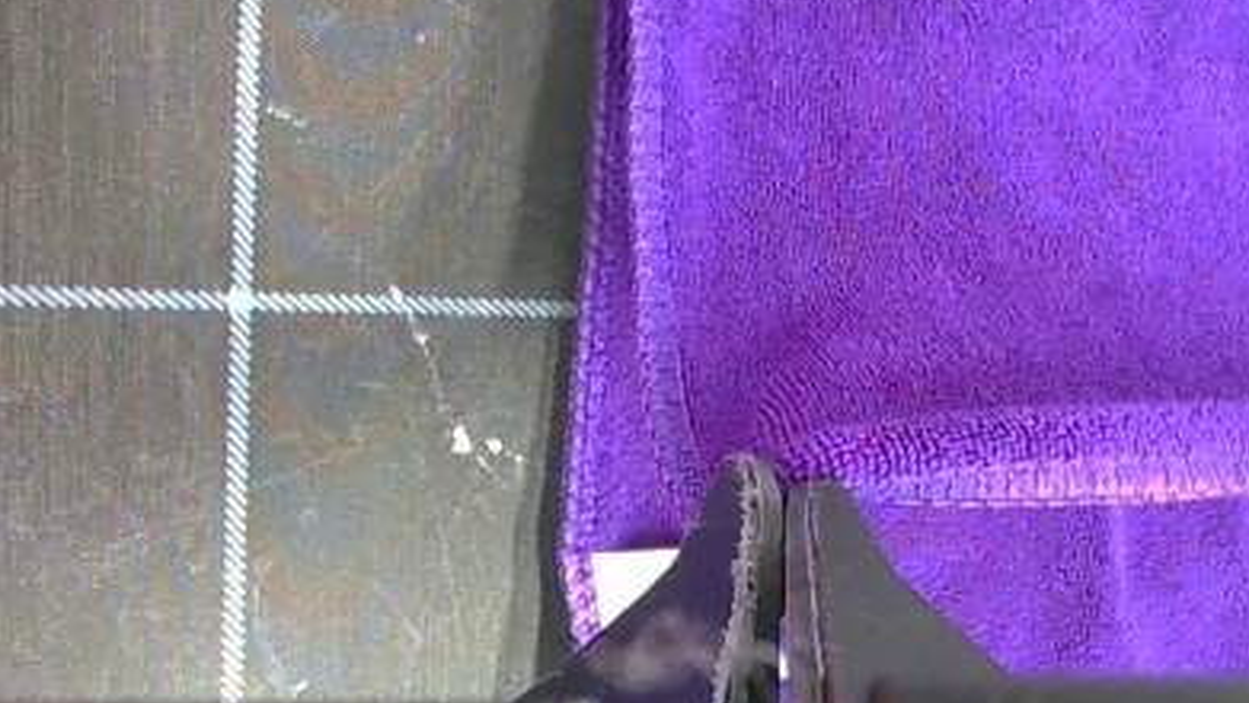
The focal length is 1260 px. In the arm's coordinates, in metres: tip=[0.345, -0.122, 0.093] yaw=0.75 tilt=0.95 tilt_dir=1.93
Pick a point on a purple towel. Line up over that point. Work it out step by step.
Purple towel: pixel (1145, 158)
Spot straight below the gripper: (580, 439)
Error right in the image ≈ 0.123 m
Error up in the image ≈ 0.055 m
Image right, in the arm's axes = (cos(yaw), sin(yaw)) = (cos(0.75), sin(0.75)) = (0.732, 0.682)
Image up, in the arm's axes = (-sin(yaw), cos(yaw)) = (-0.682, 0.732)
Move = error right × image right + error up × image up = 0.123 × (0.732, 0.682) + 0.055 × (-0.682, 0.732) = (0.053, 0.124) m
Goal = tip + move = (0.345, -0.122) + (0.053, 0.124) = (0.398, 0.002) m
Distance to move = √(0.053² + 0.124²) = 0.135 m
Lined up already (within 0.02 m)? 0.135 ≥ 0.02, so no
